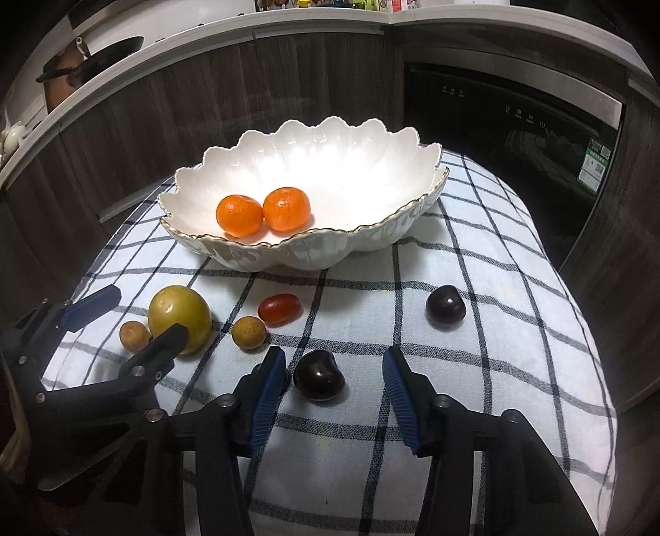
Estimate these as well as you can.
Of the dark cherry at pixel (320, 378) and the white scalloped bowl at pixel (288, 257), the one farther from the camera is the white scalloped bowl.
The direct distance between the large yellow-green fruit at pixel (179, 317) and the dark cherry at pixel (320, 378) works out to ninety-six millimetres.
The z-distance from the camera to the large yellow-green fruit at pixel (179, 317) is one hundred forty millimetres.
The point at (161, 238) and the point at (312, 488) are three hundred six millimetres apart.
